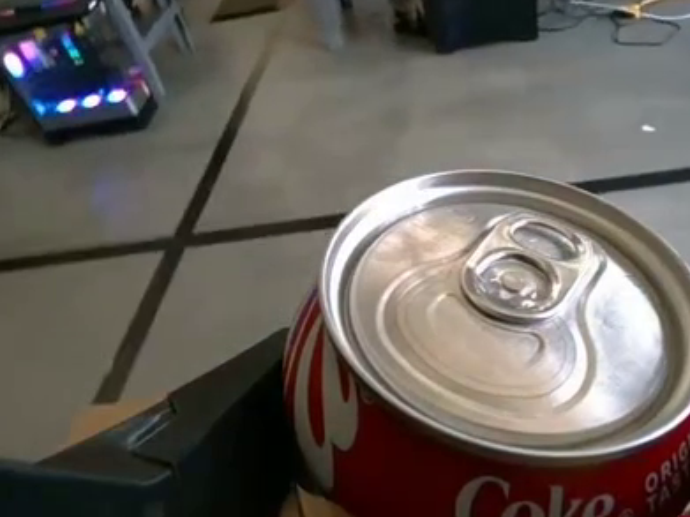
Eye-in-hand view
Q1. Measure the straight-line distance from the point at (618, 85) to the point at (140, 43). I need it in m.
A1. 2.13

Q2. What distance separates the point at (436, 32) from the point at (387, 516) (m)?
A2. 2.68

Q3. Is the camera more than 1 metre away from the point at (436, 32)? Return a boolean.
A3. true

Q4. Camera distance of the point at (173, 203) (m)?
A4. 2.16

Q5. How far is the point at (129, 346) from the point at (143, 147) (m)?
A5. 1.20

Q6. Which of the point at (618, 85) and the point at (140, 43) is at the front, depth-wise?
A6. point at (618, 85)

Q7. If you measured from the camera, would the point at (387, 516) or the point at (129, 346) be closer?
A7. point at (387, 516)

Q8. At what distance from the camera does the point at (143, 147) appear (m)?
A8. 2.57

